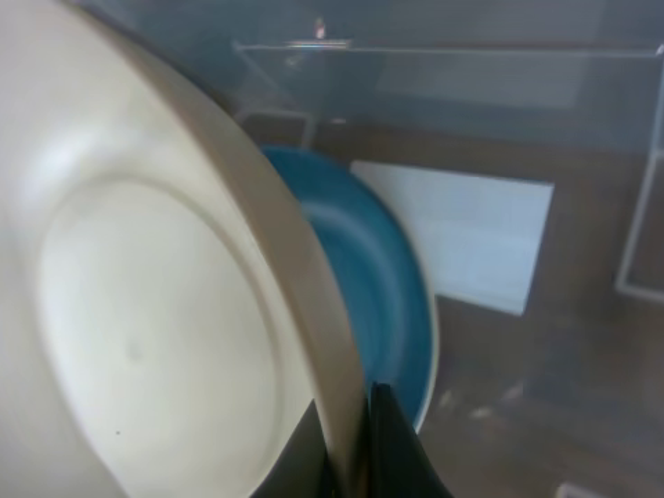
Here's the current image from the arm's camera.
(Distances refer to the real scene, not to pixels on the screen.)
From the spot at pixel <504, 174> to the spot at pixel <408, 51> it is 11 cm.
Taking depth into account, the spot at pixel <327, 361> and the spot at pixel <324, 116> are 26 cm apart.
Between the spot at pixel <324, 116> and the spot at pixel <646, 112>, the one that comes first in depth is the spot at pixel <646, 112>.
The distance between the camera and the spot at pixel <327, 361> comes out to 8 cm.
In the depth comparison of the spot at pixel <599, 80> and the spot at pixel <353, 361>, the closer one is the spot at pixel <353, 361>.
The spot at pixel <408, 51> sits 29 cm from the camera.
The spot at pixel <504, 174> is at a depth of 25 cm.
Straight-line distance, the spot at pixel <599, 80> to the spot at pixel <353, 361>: 23 cm.
